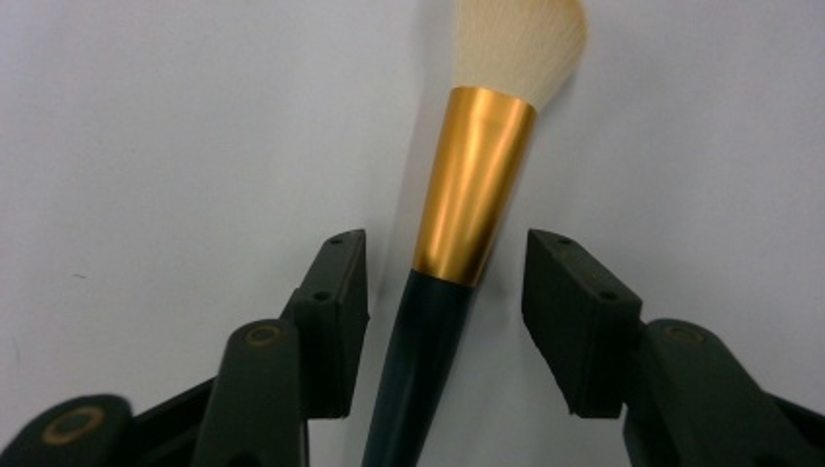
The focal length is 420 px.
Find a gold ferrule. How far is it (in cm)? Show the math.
Position in the image: (489, 119)
Opposite edges: (442, 277), (497, 92)
Apparent size = sqrt((497 - 442)**2 + (277 - 92)**2) = 193 px
Real size ~ 4.9 cm
Distance from the camera = focal length * real size / apparent size = 420 * 4.9 / 193 = 10.7 cm
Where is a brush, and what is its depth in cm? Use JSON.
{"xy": [520, 35], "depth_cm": 10.9}
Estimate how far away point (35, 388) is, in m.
0.130
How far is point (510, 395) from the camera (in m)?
0.129
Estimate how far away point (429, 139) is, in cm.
12.4
